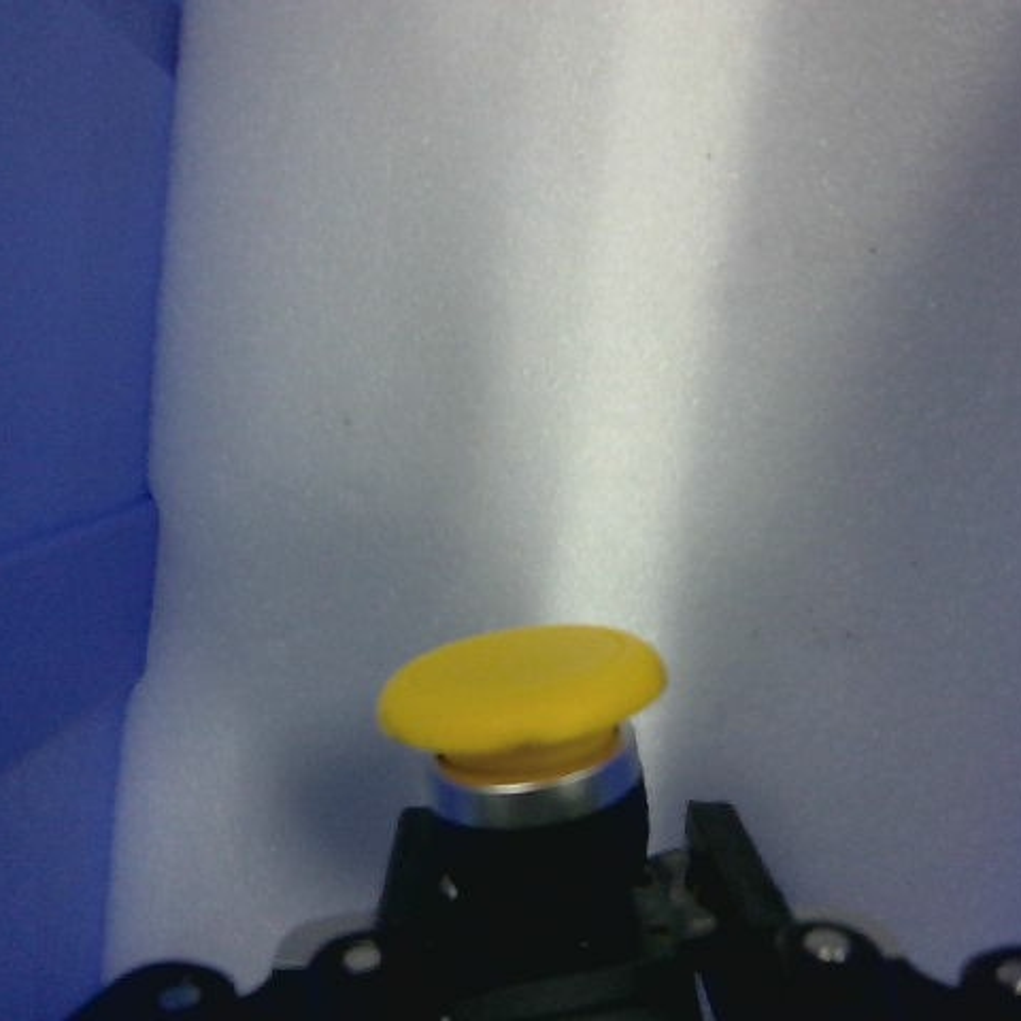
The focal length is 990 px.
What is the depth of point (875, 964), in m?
0.109
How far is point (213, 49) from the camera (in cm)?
16.8
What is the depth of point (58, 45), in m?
0.129
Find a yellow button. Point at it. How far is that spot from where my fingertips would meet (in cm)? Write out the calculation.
Where the fingertips would meet: at (566, 866), depth ≈ 16.0 cm
Yellow button: at (524, 703), depth ≈ 14.0 cm
Ahead = object depth − fingertip depth = 14.0 − 16.0 = -2.0 cm
Right of the fingertips ≈ -0.7 cm
Down from the fingertips ≈ -3.0 cm
Total distance = √(ahead² + right² + down²) = √((-2.0)² + (-0.7)² + (-3.0)²) = 3.7 cm
